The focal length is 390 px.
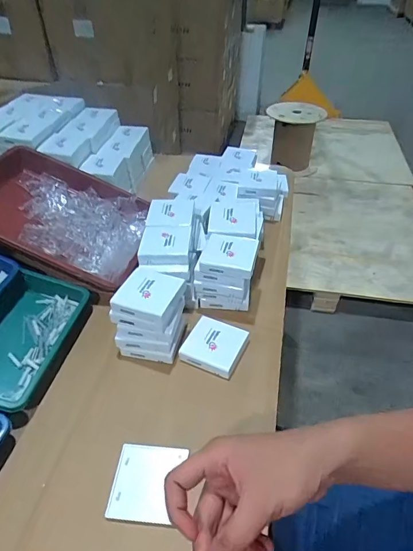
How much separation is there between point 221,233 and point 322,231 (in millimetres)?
1418

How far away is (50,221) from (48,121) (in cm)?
26.9

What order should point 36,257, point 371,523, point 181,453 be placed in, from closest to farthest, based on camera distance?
point 371,523 < point 181,453 < point 36,257

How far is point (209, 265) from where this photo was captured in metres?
0.628

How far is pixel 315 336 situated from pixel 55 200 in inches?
50.56

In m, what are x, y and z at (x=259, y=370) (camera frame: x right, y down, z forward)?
(0.092, 0.165, 0.673)

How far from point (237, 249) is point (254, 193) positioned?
246mm

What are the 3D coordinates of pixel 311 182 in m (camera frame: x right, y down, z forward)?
(0.613, -0.539, 2.262)

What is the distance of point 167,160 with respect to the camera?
106.2 centimetres

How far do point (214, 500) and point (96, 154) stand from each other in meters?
0.753

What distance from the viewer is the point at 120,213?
0.829 metres

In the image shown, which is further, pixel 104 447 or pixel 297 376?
pixel 297 376

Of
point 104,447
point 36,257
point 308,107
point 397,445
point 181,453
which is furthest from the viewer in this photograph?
point 308,107

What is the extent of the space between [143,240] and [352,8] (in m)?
1.573

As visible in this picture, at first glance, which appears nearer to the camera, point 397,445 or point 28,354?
point 397,445

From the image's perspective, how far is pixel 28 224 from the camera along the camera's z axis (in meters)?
0.747

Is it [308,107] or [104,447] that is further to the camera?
[308,107]

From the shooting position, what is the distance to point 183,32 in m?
1.737

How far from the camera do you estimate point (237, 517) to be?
0.287 m

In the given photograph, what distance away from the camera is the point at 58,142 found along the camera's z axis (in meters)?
0.846

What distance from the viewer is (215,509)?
31.7 cm

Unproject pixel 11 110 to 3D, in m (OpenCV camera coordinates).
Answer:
(-0.446, -0.378, 0.890)

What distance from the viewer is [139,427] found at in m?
0.576
